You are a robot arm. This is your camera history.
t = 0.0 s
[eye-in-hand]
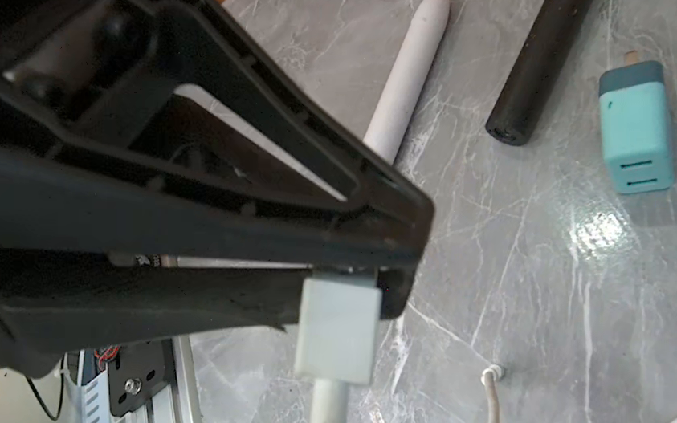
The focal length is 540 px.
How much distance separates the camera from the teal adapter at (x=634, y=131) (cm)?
24.6
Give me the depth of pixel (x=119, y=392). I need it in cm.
43.7
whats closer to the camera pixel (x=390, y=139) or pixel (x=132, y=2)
pixel (x=132, y=2)
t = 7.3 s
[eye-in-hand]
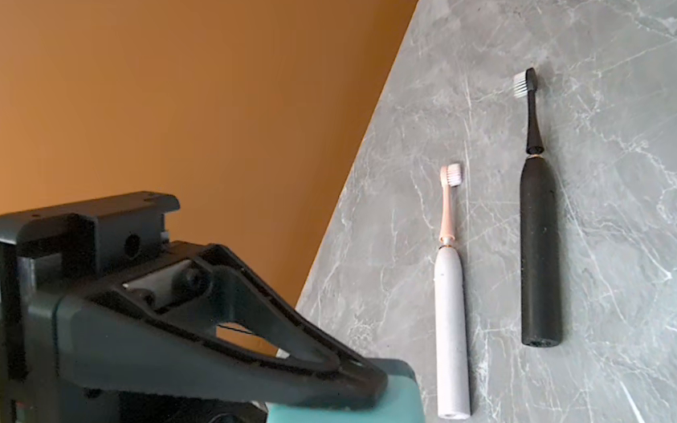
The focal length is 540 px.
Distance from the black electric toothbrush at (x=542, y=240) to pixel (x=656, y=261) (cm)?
7.6
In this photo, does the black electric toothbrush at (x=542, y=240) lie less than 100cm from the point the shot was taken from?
Yes
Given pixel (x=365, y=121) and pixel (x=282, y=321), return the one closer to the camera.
pixel (x=282, y=321)
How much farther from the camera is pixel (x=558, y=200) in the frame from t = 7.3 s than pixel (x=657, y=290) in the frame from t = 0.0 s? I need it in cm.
16.0
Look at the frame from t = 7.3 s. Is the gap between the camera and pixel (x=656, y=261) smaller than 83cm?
Yes
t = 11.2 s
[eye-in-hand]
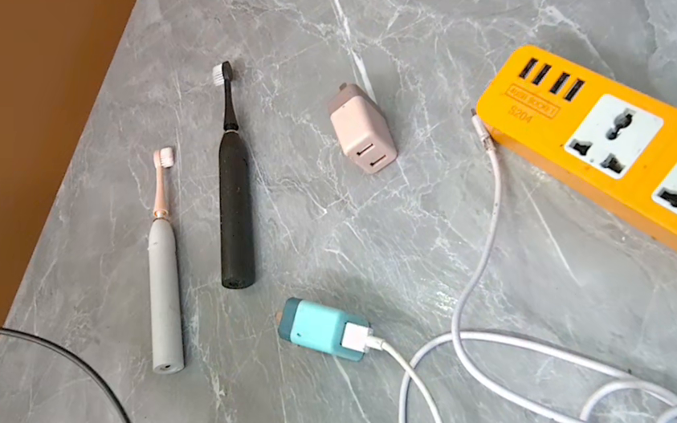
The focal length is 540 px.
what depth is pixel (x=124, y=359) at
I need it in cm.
49.8
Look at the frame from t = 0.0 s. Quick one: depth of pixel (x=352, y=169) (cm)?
10.4
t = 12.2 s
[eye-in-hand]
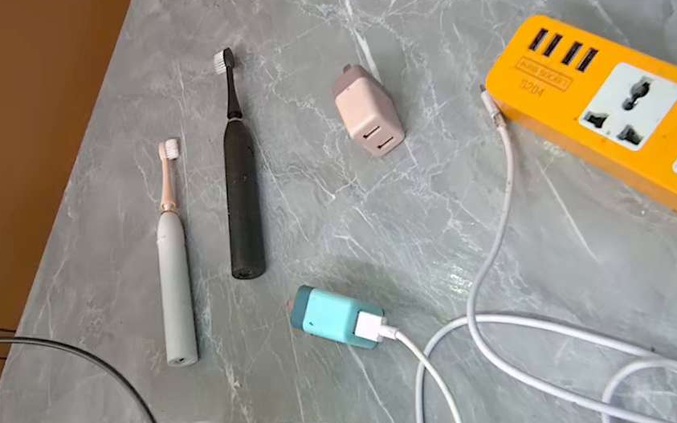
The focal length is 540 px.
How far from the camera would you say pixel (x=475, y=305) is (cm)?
31.6
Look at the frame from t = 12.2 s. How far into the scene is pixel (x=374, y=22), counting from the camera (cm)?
43.2
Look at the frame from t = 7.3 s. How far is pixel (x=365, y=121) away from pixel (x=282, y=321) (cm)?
60.6
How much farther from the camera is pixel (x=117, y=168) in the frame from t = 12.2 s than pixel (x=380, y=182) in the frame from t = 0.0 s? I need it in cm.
51.1
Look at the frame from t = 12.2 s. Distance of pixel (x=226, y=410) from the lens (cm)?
41.2
